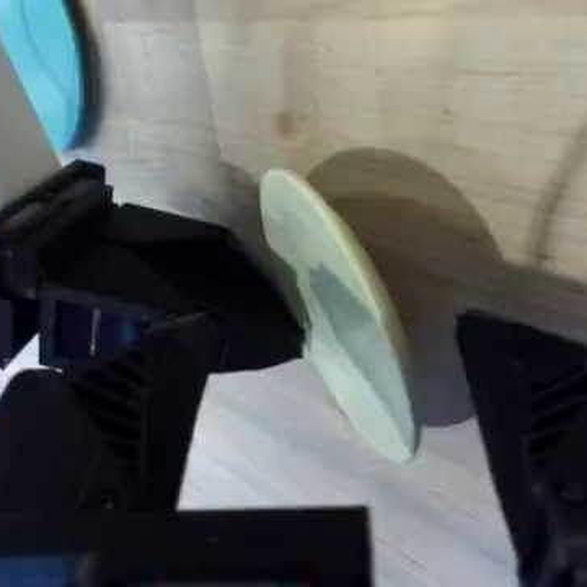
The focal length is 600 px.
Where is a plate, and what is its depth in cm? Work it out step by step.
Pixel: (339, 310)
Opposite edges: (297, 175), (395, 461)
Size in the image = sqrt((395 - 297)^2 + (461 - 175)^2) = 302 px
True size: about 10.5 cm
Depth = focal length * true size / size in the image = 600 * 10.5 / 302 = 20.9 cm
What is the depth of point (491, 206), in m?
0.20
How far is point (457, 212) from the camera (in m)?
0.20
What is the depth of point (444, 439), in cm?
23.9
